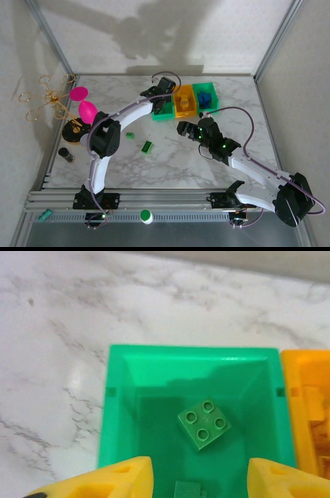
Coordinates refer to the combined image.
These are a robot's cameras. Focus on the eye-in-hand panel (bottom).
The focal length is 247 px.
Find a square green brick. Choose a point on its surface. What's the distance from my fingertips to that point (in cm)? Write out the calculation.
Where the fingertips would meet: pixel (201, 470), depth ≈ 9.5 cm
Square green brick: pixel (204, 422), depth ≈ 19.2 cm
Ahead = object depth - fingertip depth = 19.2 - 9.5 = 9.7 cm
Right of the fingertips ≈ 0.4 cm
Down from the fingertips ≈ -0.7 cm
Total distance = √(ahead² + right² + down²) = √(9.7² + 0.4² + (-0.7)²) = 9.7 cm
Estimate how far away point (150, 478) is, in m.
0.092
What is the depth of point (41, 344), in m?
0.247
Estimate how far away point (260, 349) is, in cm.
17.6
